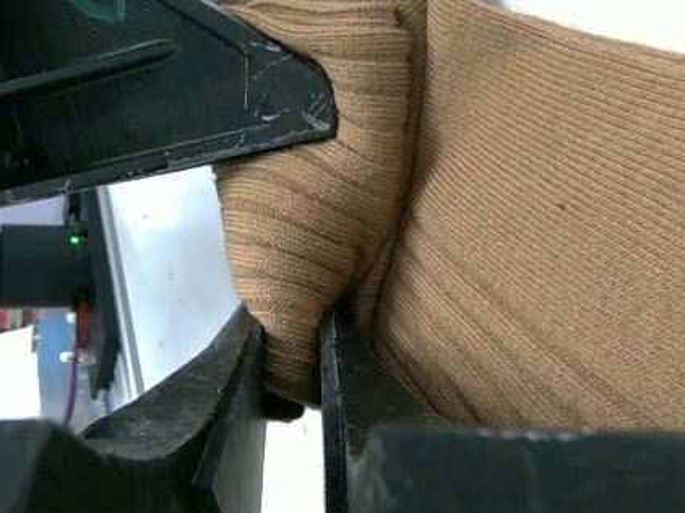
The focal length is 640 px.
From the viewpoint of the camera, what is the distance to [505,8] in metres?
0.101

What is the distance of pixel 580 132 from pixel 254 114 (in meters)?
0.061

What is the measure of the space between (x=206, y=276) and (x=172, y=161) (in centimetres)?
12.4

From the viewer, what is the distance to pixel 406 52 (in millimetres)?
114

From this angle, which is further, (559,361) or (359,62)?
(359,62)

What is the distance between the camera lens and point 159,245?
0.314m

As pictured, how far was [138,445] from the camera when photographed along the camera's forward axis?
2.53 inches

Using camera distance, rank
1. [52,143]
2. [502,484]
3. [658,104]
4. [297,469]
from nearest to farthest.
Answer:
1. [502,484]
2. [658,104]
3. [52,143]
4. [297,469]

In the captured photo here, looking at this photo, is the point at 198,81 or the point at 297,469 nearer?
the point at 198,81

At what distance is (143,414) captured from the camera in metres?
0.079

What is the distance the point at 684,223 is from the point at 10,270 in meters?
0.438

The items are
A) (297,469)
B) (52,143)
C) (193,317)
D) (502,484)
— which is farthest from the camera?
(193,317)

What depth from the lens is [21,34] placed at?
12.7cm

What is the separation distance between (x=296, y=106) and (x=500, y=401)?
0.209ft

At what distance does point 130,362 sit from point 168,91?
10.89 inches

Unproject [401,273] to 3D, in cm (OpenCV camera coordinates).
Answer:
(1.1, 0.3, 12.6)

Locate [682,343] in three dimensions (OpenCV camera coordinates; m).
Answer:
(0.040, 0.010, 0.077)

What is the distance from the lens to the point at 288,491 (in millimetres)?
181

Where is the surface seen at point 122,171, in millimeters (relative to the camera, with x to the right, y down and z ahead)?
(-46, -18, 132)

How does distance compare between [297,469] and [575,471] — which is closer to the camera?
[575,471]

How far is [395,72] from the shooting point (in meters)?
0.114

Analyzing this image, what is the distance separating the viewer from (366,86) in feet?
0.377
